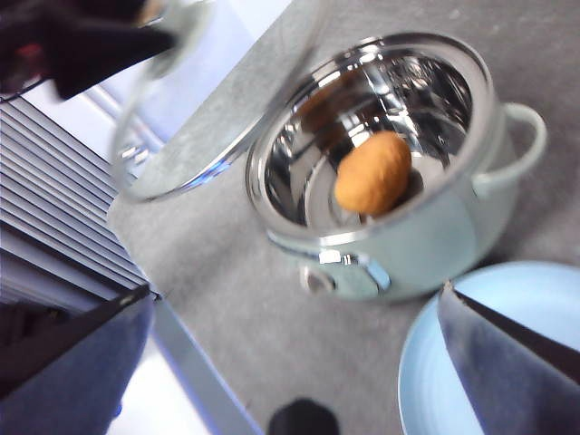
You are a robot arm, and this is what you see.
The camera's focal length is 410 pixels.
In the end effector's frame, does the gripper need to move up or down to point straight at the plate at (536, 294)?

down

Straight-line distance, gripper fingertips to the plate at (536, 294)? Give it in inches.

11.4 in

